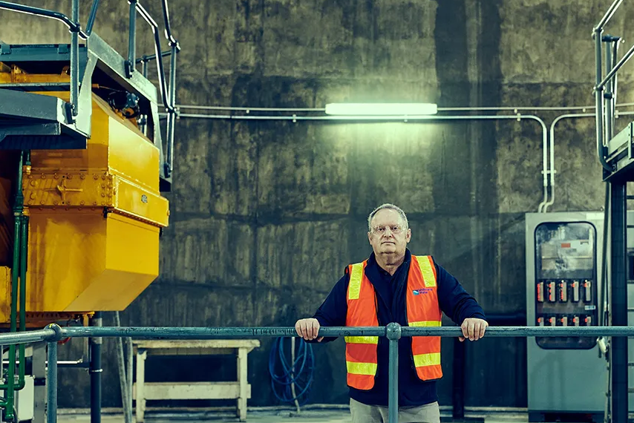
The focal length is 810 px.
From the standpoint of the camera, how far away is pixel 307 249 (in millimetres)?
11087

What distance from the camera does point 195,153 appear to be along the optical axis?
445 inches

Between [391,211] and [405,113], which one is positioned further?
[405,113]

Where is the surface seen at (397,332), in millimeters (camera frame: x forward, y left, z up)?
(3840, -387, -582)

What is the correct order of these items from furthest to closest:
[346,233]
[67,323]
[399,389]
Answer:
[346,233]
[67,323]
[399,389]

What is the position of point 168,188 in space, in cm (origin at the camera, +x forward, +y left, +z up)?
(846, 151, 24)

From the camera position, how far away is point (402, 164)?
11019 millimetres

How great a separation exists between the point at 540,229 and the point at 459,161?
60.5 inches

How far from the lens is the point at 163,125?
38.7 ft

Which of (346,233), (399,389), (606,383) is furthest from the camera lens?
(346,233)

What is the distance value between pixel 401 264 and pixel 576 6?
7937 mm

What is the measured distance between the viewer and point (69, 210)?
595cm

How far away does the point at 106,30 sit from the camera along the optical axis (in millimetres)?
11587

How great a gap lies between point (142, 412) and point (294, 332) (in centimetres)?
659

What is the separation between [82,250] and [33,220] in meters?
0.41

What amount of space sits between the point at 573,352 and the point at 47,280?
6.46 metres

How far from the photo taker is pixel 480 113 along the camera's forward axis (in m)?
11.0

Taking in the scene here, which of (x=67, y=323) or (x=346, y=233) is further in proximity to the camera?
(x=346, y=233)

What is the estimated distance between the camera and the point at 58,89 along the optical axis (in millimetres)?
5522

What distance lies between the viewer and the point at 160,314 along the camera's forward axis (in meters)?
11.1

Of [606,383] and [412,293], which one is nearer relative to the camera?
[412,293]

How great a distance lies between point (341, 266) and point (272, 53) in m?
3.11

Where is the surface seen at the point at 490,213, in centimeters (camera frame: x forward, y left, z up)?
(1087, -236, -2)
